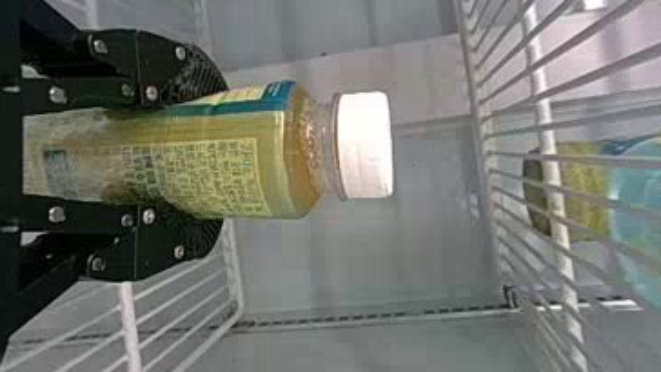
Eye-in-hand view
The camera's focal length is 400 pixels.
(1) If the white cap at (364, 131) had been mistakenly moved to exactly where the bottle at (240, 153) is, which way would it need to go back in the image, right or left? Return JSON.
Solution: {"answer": "right"}
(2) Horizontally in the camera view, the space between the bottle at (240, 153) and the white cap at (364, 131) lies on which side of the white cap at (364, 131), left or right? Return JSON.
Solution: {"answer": "left"}
